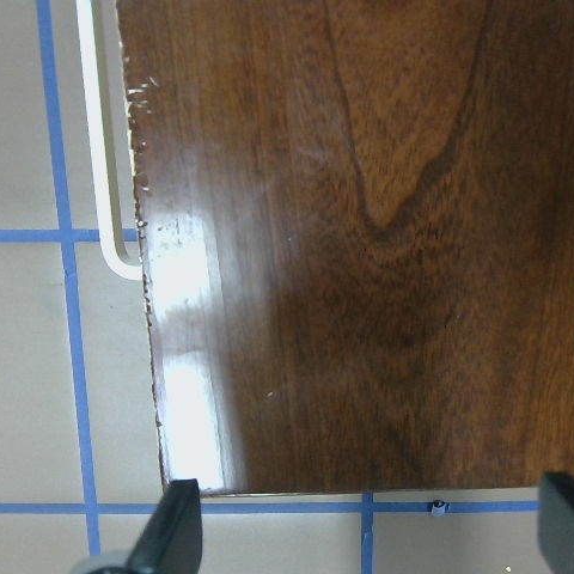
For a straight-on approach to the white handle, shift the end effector 120 millimeters left and 67 millimeters up.
